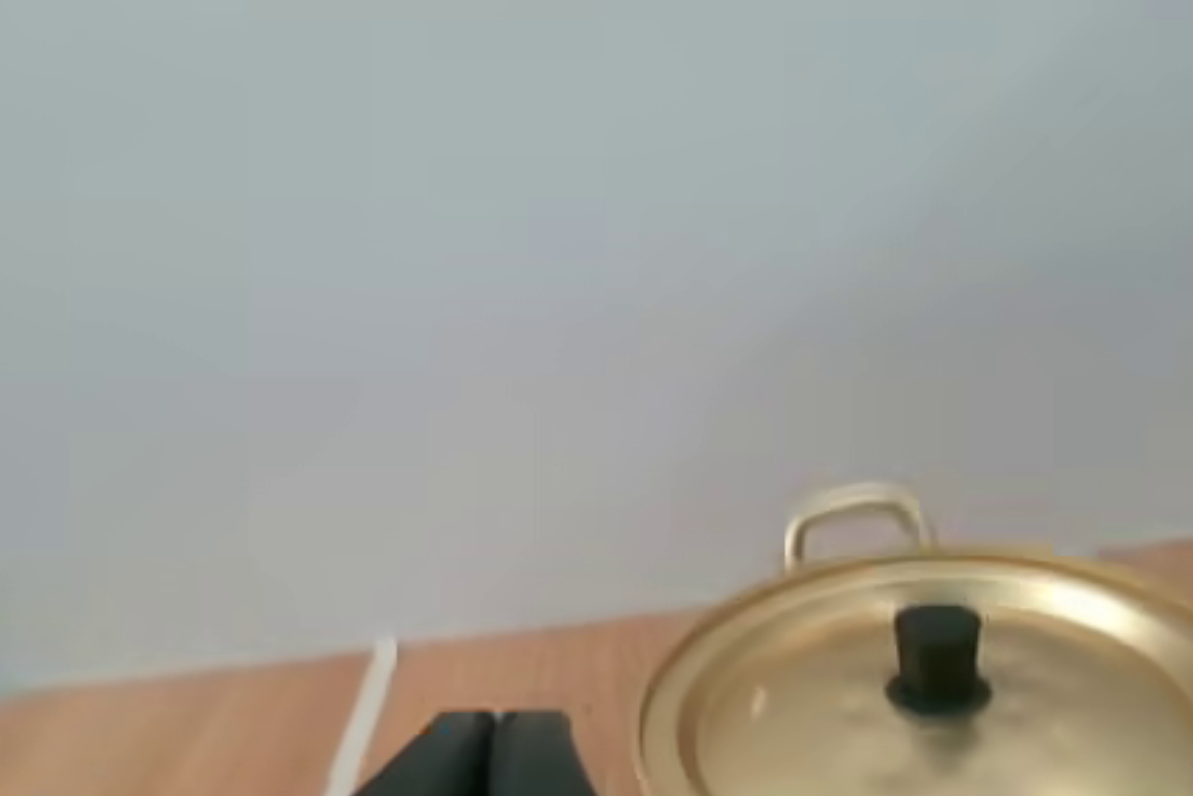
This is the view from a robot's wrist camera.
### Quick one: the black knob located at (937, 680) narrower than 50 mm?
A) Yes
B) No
A

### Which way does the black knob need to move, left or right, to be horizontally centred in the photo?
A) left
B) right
A

